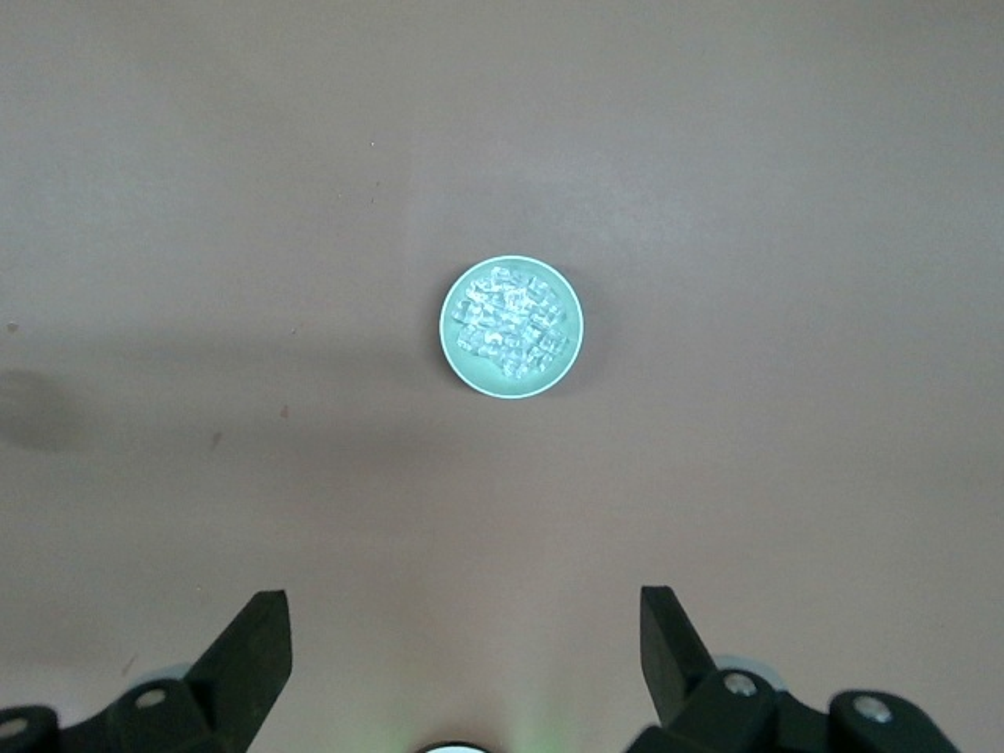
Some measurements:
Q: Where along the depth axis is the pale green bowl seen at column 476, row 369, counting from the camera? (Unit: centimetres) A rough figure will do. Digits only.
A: 59
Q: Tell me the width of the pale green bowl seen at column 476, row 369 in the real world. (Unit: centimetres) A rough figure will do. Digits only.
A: 14
